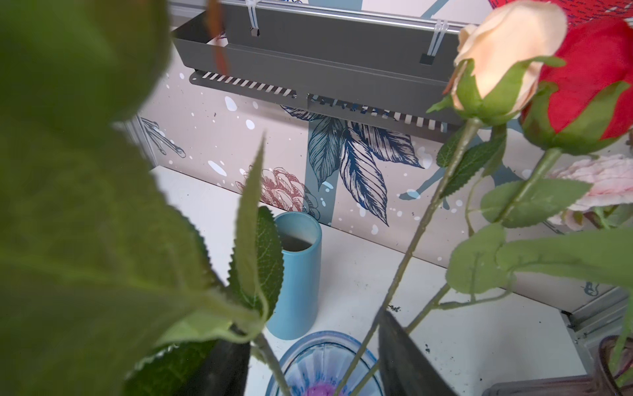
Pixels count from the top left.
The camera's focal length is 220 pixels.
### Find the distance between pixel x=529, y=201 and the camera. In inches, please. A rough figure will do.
5

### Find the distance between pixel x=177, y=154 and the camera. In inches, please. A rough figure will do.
27

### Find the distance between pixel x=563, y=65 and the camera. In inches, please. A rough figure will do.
5

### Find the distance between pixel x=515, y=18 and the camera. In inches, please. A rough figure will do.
5

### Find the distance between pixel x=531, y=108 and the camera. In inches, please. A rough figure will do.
5

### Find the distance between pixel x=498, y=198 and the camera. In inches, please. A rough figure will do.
6

